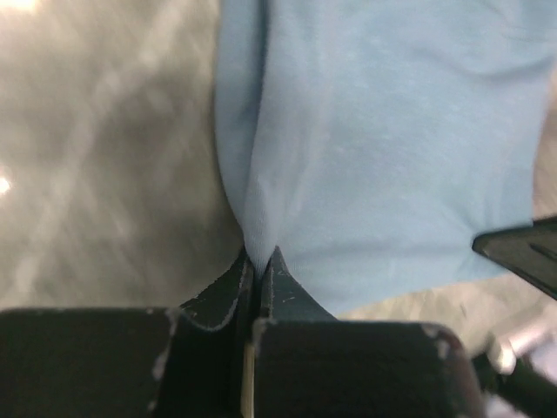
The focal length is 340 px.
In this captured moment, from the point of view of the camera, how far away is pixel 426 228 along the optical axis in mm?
224

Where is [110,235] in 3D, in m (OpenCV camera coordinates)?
(-0.063, 0.009, 0.129)

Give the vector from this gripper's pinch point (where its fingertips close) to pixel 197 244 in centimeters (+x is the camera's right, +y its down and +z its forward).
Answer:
(-2.9, -0.3, 0.2)

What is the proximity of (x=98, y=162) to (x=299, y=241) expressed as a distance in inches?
3.91

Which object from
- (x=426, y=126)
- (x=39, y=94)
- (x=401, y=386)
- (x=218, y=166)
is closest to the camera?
(x=401, y=386)

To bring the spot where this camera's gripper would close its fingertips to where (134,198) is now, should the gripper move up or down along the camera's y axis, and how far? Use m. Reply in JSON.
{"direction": "up", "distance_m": 0.022}

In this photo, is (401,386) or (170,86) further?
(170,86)

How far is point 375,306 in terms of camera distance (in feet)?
0.807

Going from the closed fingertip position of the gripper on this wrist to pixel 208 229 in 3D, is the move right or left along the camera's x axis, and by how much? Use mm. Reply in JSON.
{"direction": "left", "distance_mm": 25}

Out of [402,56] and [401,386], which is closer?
[401,386]

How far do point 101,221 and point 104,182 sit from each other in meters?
0.015

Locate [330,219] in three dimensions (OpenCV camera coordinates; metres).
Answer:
(0.028, 0.004, 0.182)

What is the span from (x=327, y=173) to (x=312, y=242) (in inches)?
1.45

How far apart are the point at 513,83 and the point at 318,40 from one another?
0.174 m

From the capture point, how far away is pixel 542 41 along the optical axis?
242 mm

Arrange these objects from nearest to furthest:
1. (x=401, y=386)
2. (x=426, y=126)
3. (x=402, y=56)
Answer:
(x=401, y=386) < (x=402, y=56) < (x=426, y=126)

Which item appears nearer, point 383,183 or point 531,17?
point 383,183

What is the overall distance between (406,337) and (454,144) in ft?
0.724

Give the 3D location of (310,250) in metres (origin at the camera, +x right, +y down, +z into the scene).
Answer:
(0.017, 0.021, 0.180)

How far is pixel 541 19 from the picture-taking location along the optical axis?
23.4 centimetres

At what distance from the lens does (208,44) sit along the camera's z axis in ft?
0.411

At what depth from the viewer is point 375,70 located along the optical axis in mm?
171

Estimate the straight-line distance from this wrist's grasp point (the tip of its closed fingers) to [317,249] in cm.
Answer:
4.3

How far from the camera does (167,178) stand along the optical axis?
13.4 centimetres

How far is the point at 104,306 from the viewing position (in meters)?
0.137

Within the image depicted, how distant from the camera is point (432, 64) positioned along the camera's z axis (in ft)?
0.625

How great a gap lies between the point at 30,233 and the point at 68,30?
2.63 inches
